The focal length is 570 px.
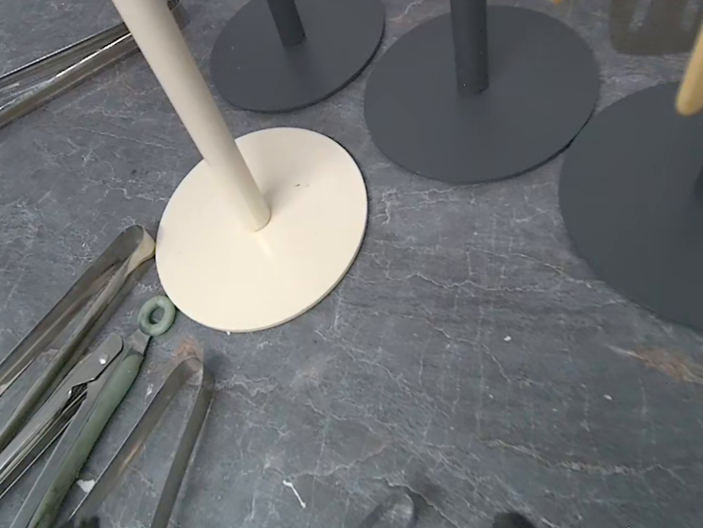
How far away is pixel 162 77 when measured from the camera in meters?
0.247

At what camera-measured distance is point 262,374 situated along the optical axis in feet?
1.005

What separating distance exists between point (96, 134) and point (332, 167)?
0.210 meters

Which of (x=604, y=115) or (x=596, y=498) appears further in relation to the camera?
(x=604, y=115)

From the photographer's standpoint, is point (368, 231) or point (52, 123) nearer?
point (368, 231)

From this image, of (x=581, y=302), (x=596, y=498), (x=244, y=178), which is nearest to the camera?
(x=596, y=498)

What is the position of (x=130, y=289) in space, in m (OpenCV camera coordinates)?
(-0.143, 0.014, 0.352)

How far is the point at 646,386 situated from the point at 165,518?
0.227 m

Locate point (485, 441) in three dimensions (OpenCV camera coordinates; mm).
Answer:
(58, 73, 268)

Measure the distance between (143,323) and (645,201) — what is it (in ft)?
0.926

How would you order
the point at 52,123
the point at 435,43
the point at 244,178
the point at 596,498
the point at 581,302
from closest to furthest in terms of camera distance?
the point at 596,498, the point at 581,302, the point at 244,178, the point at 435,43, the point at 52,123

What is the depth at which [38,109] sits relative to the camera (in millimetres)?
465

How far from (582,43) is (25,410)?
39.5 centimetres

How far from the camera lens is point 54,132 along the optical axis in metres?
0.445

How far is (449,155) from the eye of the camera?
0.342m

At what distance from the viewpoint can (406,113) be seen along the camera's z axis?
0.365 meters

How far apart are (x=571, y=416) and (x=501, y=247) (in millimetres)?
85

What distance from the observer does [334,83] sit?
0.392m

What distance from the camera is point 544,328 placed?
0.287 m

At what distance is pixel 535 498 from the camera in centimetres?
25.5

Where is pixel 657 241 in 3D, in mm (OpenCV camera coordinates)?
(146, -12, 292)

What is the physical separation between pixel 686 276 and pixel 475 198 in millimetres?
105

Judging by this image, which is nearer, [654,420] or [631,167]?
[654,420]
